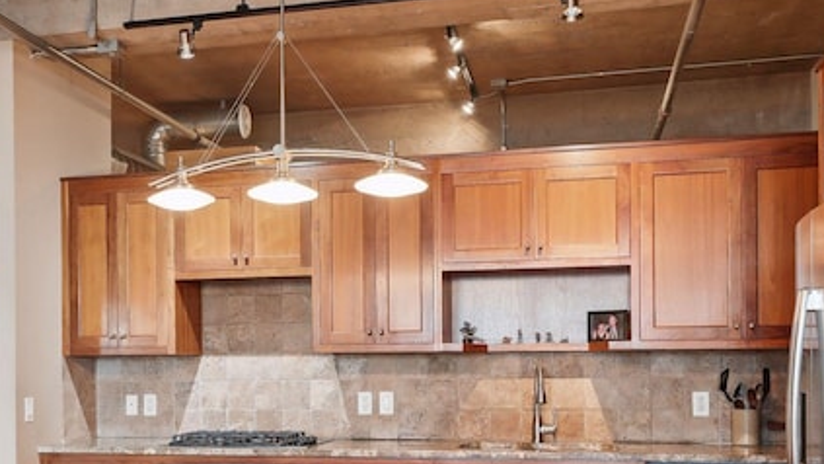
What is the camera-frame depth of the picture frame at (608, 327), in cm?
498.4
